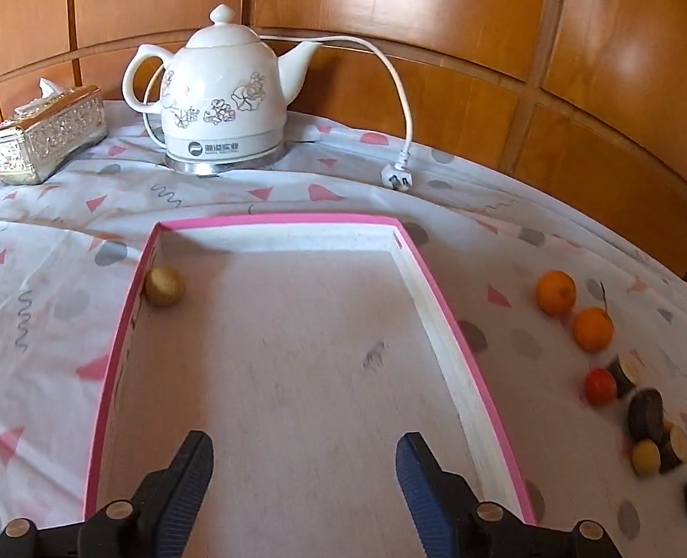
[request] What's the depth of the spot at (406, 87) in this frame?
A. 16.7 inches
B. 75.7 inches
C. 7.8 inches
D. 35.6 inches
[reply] A
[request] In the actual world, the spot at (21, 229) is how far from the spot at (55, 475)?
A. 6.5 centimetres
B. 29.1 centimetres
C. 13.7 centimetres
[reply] B
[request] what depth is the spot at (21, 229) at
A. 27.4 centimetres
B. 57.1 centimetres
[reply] A
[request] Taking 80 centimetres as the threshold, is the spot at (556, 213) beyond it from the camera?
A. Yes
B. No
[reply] B
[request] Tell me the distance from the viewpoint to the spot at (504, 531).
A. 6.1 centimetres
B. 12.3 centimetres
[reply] A
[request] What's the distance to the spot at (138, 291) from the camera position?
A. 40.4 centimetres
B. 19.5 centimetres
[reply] B
